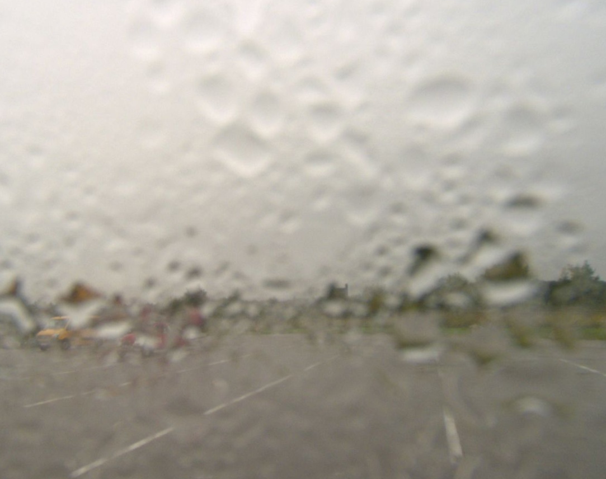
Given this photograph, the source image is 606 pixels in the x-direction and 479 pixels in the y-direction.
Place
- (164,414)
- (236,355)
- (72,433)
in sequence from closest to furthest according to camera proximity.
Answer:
(72,433)
(164,414)
(236,355)

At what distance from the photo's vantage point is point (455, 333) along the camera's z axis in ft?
101

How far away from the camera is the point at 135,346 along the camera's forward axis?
20375 millimetres

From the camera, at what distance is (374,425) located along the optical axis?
7.64 m

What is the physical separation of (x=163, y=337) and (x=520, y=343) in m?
15.3

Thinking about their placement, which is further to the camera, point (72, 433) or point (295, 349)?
point (295, 349)

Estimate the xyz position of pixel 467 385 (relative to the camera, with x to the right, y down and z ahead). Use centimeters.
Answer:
(350, 327, 1174)

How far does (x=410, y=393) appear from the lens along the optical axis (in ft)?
35.4

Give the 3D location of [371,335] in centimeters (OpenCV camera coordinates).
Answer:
(411, 619, 3335)

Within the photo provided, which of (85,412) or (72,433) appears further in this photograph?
(85,412)

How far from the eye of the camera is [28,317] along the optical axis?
49.0m

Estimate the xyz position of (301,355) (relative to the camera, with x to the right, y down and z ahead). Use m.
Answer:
(-0.19, 4.74, 20.69)

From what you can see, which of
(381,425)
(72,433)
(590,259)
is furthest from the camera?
(590,259)

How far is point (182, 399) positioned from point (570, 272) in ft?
271

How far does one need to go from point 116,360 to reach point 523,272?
5105 cm

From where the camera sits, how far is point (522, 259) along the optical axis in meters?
61.2

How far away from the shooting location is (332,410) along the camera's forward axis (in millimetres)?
8713

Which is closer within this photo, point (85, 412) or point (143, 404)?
point (85, 412)

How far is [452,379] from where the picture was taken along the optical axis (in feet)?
42.2

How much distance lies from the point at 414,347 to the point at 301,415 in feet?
54.7

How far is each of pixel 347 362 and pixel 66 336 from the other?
21234mm

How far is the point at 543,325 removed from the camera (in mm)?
28744

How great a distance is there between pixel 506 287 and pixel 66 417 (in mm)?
58858
